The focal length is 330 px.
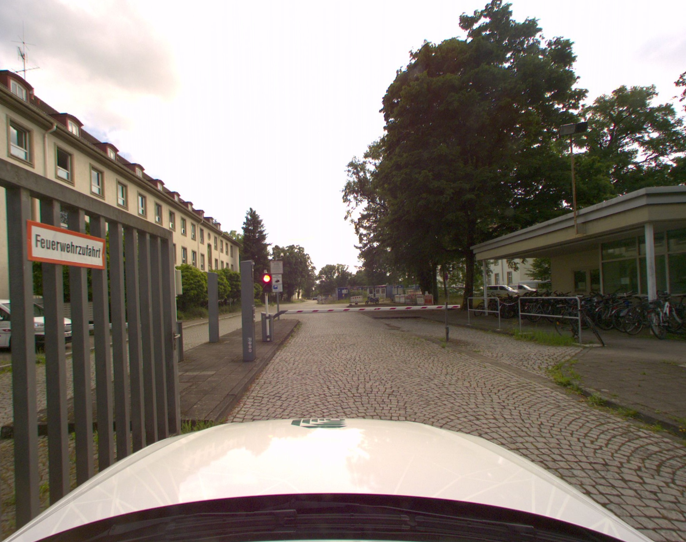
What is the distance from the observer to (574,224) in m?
11.6

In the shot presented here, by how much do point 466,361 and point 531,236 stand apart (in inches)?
361

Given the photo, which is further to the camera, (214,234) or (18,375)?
(214,234)

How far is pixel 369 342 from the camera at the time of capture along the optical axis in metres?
10.2

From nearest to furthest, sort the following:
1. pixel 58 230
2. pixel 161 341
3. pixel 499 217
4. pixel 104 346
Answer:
pixel 58 230
pixel 104 346
pixel 161 341
pixel 499 217

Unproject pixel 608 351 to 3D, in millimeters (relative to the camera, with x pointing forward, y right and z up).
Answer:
(7293, 5488, -1688)

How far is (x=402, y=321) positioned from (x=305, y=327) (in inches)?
241

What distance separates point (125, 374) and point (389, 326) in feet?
49.4

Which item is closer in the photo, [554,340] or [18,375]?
[18,375]

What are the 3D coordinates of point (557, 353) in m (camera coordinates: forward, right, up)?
(7.35, 4.53, -1.77)

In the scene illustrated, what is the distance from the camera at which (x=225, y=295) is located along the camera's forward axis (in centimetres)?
3294

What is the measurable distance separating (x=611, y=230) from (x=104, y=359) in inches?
534

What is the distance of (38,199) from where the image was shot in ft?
5.52

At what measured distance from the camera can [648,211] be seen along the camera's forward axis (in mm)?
9478

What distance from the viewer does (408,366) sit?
6.77 m

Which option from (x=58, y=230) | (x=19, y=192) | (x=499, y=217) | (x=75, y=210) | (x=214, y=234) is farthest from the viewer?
(x=214, y=234)

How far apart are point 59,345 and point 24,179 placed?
2.98 ft

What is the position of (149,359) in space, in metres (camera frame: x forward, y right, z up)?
(2.68, -1.70, -0.77)

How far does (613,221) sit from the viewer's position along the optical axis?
1043cm

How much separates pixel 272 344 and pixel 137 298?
22.5 ft

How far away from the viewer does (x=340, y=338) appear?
1128cm

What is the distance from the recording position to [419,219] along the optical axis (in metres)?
22.2

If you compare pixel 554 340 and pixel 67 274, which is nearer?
pixel 67 274
